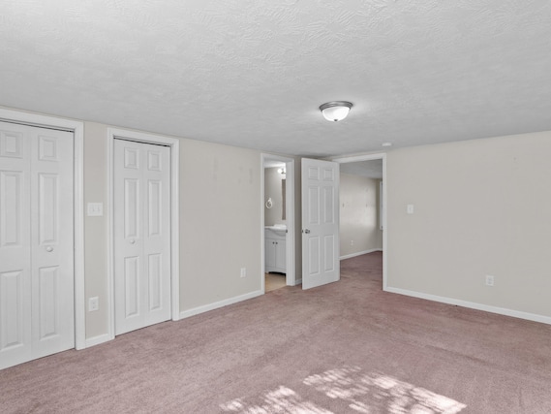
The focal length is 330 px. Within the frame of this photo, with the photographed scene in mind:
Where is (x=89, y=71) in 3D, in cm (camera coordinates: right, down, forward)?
(-110, -80, 191)

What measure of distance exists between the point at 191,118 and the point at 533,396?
339cm

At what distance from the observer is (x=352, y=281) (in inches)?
218

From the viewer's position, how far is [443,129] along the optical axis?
3528mm

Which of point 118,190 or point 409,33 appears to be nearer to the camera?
point 409,33

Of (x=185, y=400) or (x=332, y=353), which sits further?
(x=332, y=353)

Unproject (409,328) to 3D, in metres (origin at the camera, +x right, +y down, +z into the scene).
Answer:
(1.42, 1.29, 3.48)

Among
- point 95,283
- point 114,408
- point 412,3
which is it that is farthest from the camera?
point 95,283

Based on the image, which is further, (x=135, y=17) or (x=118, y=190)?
(x=118, y=190)

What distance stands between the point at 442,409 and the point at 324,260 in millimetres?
3225

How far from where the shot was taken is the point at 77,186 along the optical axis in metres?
3.00

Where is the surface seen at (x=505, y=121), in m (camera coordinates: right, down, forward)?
(2.24, -0.83, 3.21)

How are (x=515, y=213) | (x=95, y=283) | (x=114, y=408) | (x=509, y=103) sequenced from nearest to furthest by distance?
(x=114, y=408) < (x=509, y=103) < (x=95, y=283) < (x=515, y=213)

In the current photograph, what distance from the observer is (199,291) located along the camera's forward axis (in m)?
3.99

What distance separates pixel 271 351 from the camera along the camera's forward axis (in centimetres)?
293

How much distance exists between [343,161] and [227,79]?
3.65 metres

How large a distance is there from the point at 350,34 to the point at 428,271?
3.86 m

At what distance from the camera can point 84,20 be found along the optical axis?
55.0 inches

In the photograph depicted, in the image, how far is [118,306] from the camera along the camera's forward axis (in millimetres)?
3331

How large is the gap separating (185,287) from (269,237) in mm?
2501

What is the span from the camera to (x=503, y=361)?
2755mm

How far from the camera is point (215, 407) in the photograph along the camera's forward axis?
6.98 feet

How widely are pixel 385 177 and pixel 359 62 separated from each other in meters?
3.31
